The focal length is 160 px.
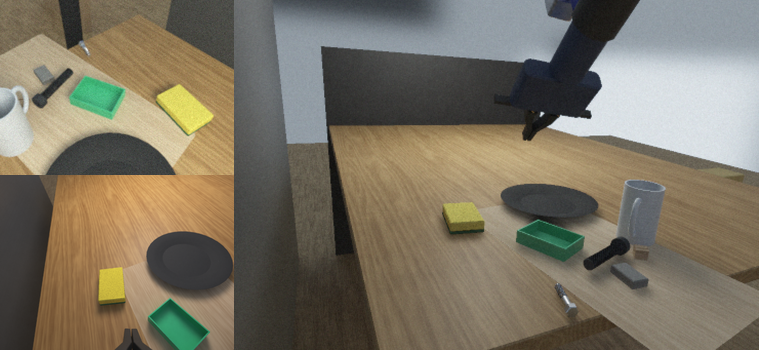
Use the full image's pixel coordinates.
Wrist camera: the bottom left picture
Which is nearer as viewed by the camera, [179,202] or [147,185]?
[179,202]

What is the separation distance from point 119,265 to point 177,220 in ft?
1.012

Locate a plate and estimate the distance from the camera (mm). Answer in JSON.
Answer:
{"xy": [189, 260], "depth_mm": 466}

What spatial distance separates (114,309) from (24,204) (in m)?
0.874

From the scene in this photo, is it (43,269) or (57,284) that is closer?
(57,284)

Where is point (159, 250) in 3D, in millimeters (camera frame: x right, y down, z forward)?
(137, -38, 502)

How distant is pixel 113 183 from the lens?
928mm

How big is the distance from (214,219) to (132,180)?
53.9 centimetres

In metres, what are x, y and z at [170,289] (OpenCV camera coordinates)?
(0.141, 0.072, 0.413)

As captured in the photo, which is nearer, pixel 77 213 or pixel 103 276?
pixel 103 276

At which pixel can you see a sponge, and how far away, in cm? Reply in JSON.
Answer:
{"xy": [111, 286], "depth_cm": 41.4}

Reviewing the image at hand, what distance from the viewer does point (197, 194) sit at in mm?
722

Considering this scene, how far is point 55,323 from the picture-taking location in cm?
39.1

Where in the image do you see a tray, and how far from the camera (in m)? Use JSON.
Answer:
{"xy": [177, 326], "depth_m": 0.348}

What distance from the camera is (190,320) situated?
34.4 cm

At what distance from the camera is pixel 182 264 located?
460 mm

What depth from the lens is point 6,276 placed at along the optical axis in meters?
0.613

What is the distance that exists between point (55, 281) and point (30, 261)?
44.3cm

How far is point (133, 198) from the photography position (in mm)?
773

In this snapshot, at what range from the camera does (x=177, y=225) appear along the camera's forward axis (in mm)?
588
